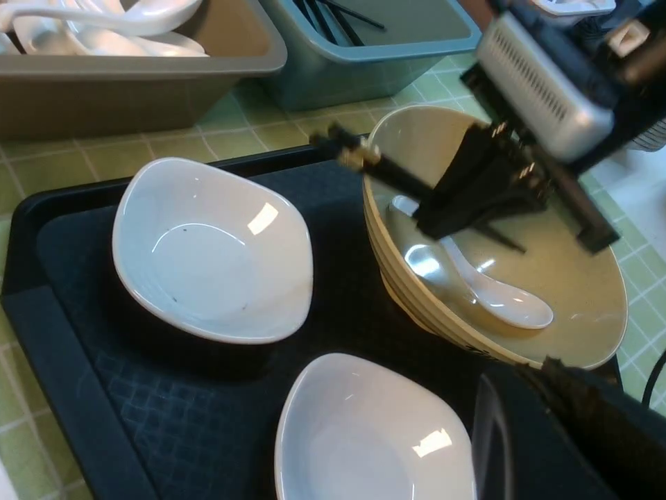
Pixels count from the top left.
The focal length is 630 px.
what is distance of the surface at (211, 182) to the camera
Use millimeters. Leave out the unit. -> 419
what is distance of the surface at (562, 98) to the camera
Use millimeters. Leave out the unit. -> 291
what is distance of the surface at (14, 131) to the camera
Use millimeters. Leave out the unit. -> 378
what is distance of the surface at (19, 142) to the camera
Use millimeters. Leave out the unit. -> 394
what is distance of the surface at (512, 24) to the camera
Use millimeters. Leave out the unit. -> 306
